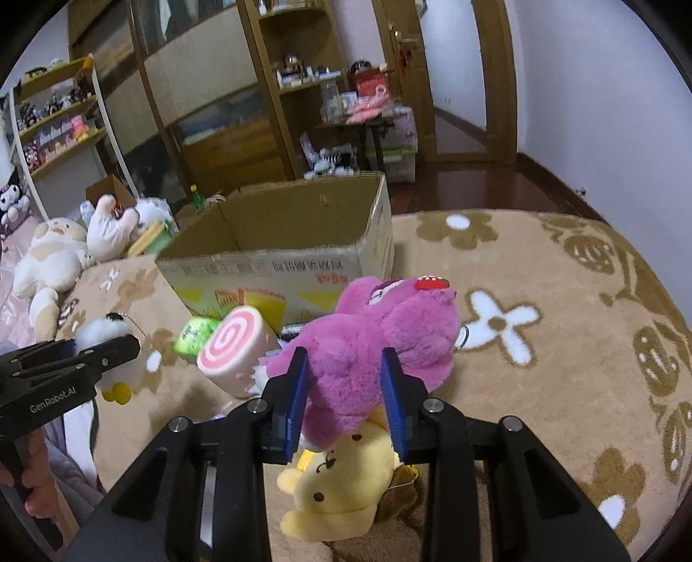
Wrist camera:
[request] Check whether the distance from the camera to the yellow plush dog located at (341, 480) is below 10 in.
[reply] Yes
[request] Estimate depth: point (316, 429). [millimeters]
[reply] ~113 mm
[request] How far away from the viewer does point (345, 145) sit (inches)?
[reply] ~52.9 in
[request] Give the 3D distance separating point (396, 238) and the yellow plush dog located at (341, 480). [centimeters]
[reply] ~30.0 cm
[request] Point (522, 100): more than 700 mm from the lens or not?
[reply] Yes
